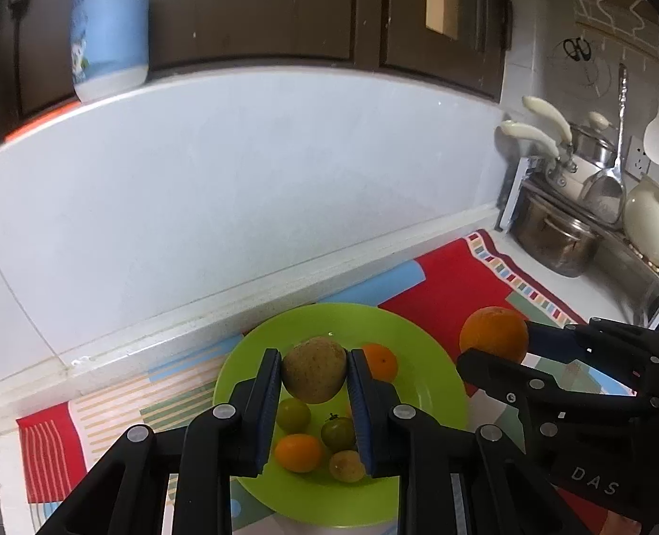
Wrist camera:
Input: What depth does the camera see pixel x=318, y=210 at in centimeters?
Output: 27.3cm
Input: More than 10cm between the camera and pixel x=80, y=365?
Output: yep
Input: Which object has the greater depth, pixel x=316, y=172 or pixel x=207, y=201?
Output: pixel x=316, y=172
Input: Camera-to-pixel x=468, y=245 range in centimeters?
Output: 43.8cm
Input: What is the distance between the camera and pixel x=251, y=155 in centimeters?
Output: 20.5cm
Input: quick q: pixel x=476, y=327 under 6.3cm from the cam?
Output: nope
Input: what is distance between pixel x=468, y=245 and pixel x=476, y=327
Measure in centimeters.
Output: 34.7cm
